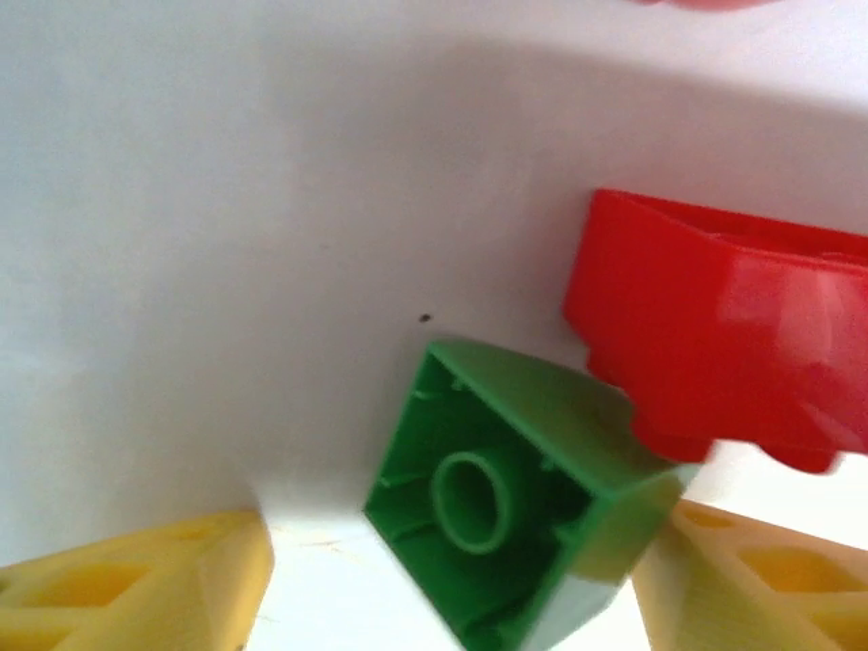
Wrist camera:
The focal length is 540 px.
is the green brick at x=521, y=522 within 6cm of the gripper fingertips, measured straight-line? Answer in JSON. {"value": true}
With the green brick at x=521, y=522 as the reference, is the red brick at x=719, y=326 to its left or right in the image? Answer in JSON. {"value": "right"}
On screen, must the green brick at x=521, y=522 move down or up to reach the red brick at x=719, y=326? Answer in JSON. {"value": "up"}
